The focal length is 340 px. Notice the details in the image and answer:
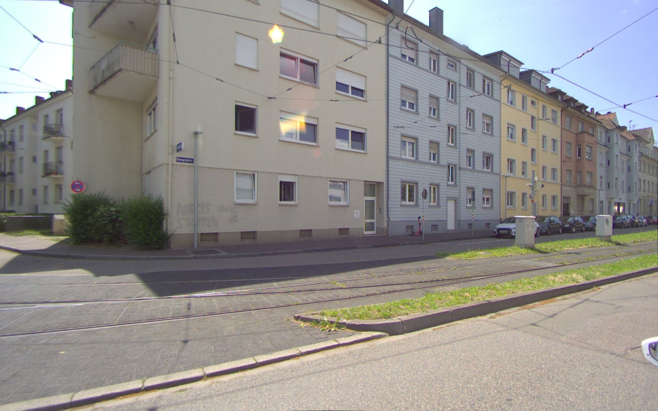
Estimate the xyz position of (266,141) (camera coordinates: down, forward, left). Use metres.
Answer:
(-3.03, 16.04, 3.09)

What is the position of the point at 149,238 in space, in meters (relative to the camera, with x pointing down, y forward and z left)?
(1.13, 13.02, 7.01)

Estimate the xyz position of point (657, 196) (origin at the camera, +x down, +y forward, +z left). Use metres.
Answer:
(-2.54, 75.92, -73.45)

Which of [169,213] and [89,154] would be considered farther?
[89,154]

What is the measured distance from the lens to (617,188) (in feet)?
184

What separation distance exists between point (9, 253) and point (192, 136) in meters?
7.21

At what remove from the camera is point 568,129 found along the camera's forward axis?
41.1m

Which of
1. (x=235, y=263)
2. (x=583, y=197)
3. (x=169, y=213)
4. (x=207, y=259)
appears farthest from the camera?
(x=583, y=197)

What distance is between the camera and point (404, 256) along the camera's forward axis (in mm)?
10887

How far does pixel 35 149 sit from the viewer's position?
31.3m

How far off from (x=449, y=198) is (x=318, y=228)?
12797 millimetres

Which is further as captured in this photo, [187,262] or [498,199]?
[498,199]

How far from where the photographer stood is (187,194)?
13897mm

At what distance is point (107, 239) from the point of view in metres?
14.6

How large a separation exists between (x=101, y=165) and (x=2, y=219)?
1265cm

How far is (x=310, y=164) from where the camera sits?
695 inches

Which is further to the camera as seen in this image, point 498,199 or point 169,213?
point 498,199

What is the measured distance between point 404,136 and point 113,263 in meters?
18.0

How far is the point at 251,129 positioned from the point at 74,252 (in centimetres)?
828

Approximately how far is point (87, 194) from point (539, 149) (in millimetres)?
39429

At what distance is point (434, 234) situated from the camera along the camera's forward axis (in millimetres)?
21167

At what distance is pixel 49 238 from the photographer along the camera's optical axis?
15.9m

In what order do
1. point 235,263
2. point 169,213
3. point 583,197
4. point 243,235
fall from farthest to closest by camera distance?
point 583,197
point 243,235
point 169,213
point 235,263
